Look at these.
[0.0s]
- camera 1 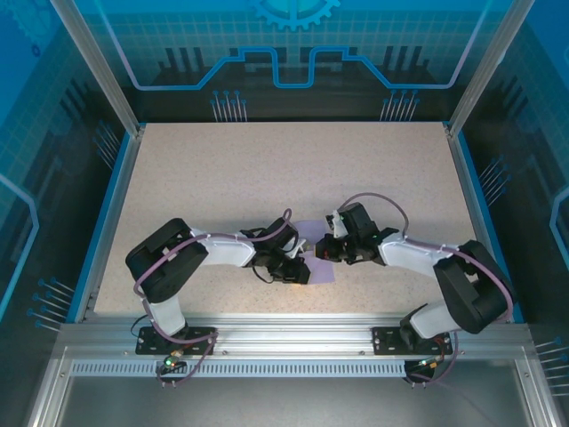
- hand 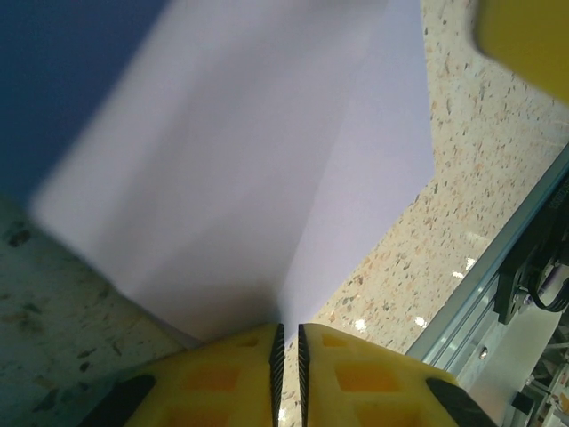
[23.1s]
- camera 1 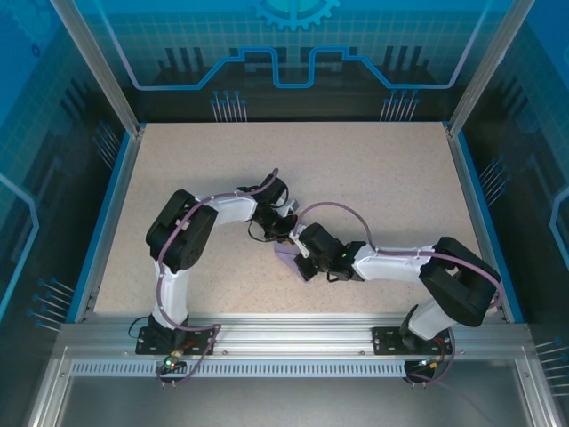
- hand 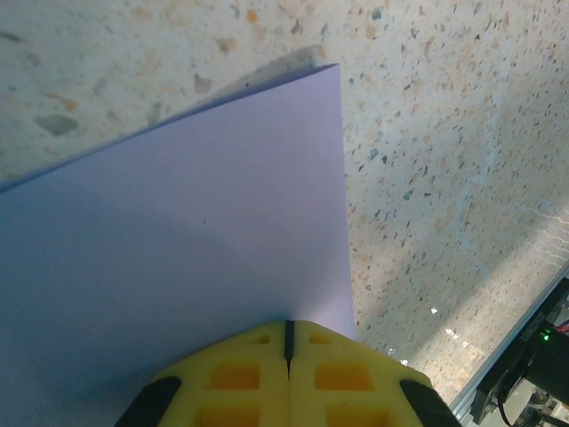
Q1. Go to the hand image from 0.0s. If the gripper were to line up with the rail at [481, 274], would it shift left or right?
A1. That's right.

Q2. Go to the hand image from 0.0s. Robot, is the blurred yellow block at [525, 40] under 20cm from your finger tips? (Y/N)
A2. Y

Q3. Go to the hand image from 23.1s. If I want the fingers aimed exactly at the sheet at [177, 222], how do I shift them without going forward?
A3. Move the gripper 2.0cm left and 4.4cm up.

